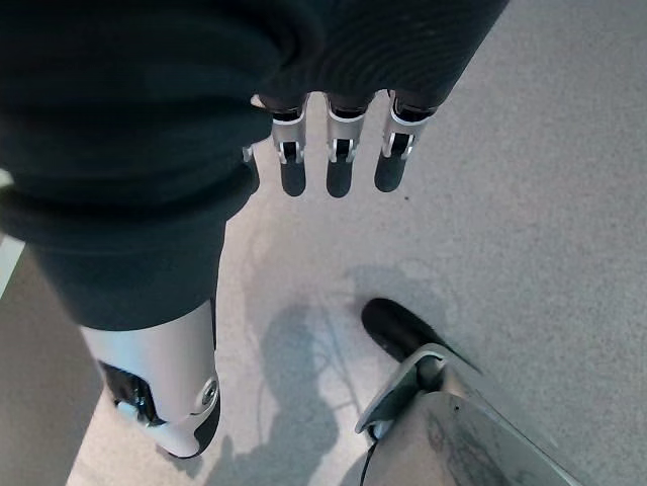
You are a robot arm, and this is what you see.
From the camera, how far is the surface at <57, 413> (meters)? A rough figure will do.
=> It's 0.64m away.
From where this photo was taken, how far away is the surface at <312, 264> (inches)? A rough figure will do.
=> About 22in.
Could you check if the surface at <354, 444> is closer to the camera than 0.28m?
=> No
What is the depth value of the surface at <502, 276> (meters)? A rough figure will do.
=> Maybe 0.48m.
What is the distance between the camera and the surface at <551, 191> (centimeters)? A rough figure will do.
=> About 48cm.
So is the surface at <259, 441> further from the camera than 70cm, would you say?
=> No
